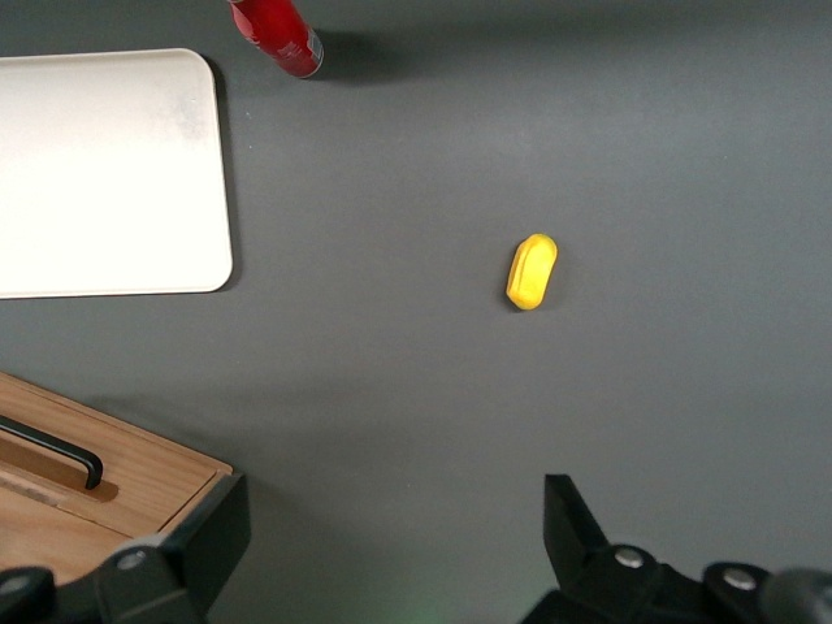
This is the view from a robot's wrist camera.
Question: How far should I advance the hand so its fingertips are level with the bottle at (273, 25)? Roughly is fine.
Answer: 31 centimeters.

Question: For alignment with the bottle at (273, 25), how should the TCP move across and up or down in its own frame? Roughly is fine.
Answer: Left 12 centimeters; up 26 centimeters.

